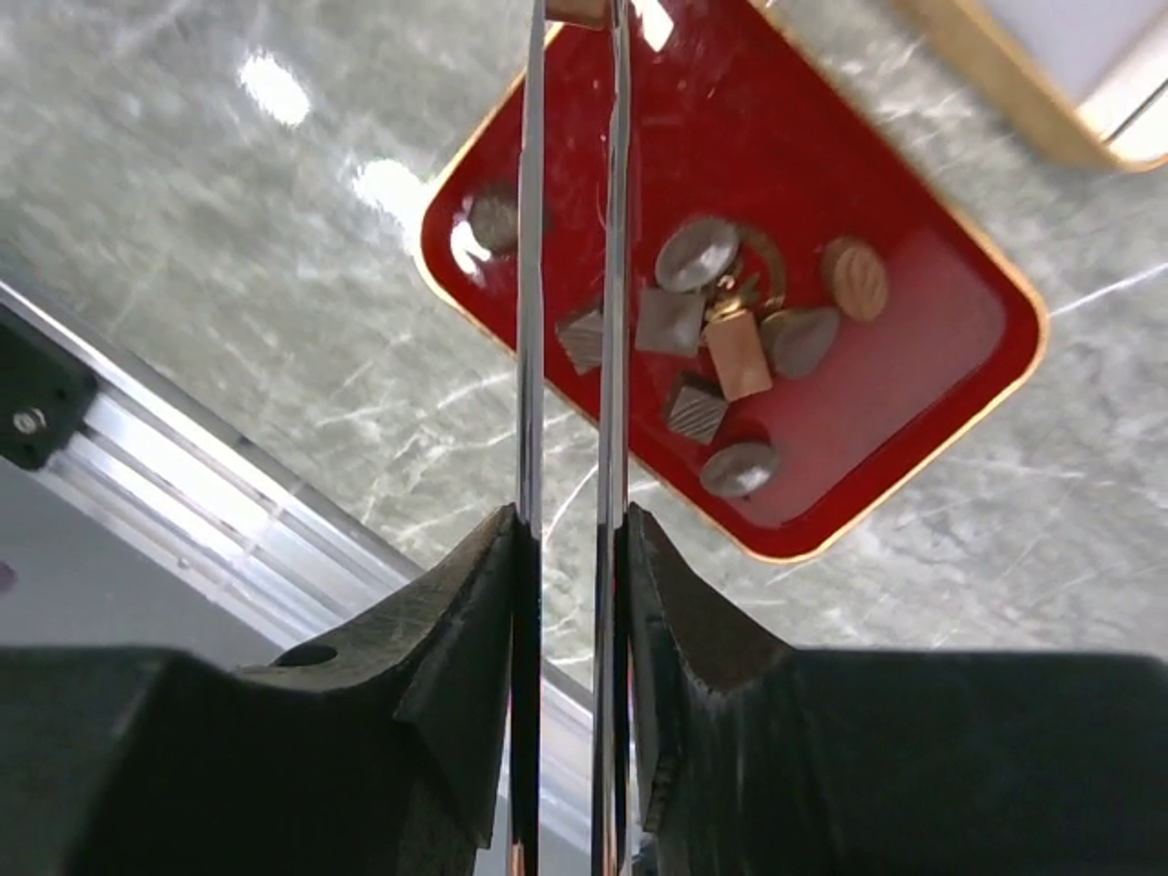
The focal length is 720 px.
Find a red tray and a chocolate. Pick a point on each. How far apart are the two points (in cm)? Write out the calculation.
Red tray: pixel (743, 137), depth ≈ 29.5 cm
Chocolate: pixel (696, 409), depth ≈ 32.4 cm
Offset in the image plane ≈ 11.2 cm
Depth offset = 32.4 − 29.5 = 2.9 cm
Total distance = √(offset in the image plane² + depth offset²) = √(11.2² + 2.9²) = 11.6 cm
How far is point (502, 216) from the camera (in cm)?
29.8
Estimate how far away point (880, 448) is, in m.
0.341
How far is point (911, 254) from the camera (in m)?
0.307
